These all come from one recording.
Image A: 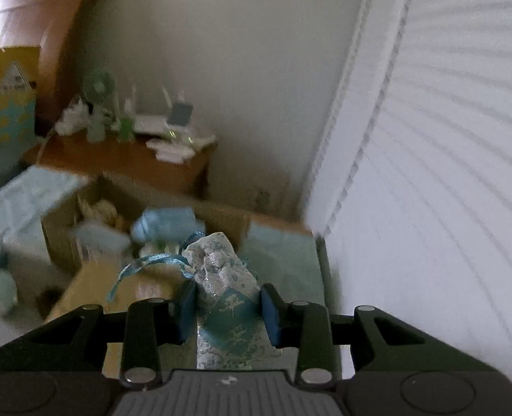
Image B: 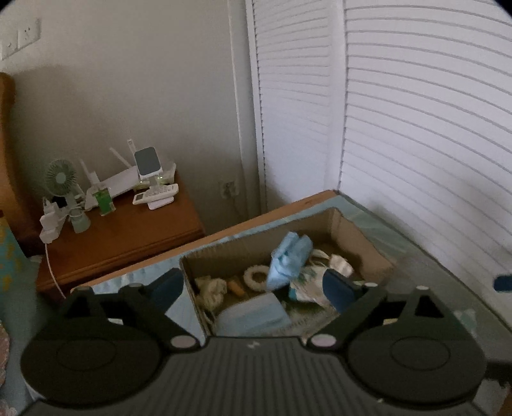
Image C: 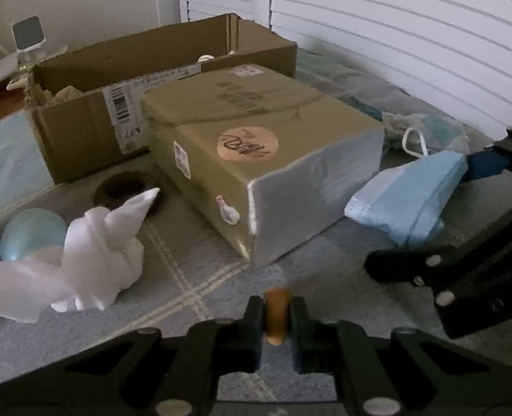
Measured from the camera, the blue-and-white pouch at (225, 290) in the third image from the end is 130 mm away.
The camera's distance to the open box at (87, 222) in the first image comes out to 343 mm.
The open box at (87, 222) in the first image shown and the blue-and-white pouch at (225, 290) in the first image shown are 295 mm apart.
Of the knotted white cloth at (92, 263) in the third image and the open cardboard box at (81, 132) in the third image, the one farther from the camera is the open cardboard box.
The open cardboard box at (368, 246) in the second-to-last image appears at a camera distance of 278 mm.
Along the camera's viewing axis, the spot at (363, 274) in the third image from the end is 332 mm out.
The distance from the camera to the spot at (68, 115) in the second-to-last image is 559 mm.
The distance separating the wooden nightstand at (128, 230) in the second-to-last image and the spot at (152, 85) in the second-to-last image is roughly 491 mm.
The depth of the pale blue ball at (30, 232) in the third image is 156 mm.
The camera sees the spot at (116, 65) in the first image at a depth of 872 mm.
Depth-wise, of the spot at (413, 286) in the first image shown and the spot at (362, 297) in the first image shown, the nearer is the spot at (413, 286) in the first image shown.
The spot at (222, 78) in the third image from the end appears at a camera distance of 896 mm.
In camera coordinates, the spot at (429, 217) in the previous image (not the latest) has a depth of 318 mm.
